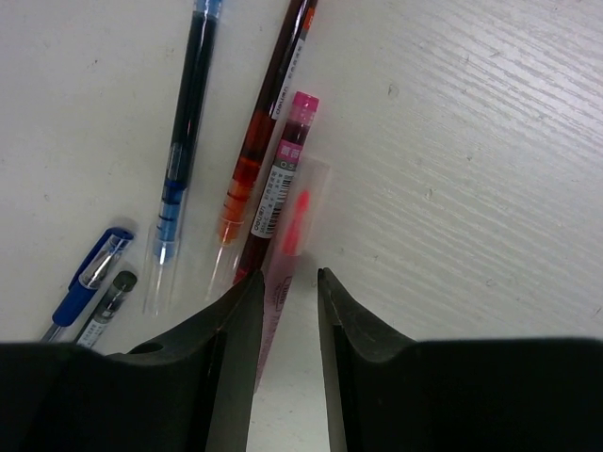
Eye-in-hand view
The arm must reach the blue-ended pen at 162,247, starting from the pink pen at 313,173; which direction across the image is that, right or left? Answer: left
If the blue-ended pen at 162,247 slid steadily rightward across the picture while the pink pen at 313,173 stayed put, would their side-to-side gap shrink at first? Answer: yes
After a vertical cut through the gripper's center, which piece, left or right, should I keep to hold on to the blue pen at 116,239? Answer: left
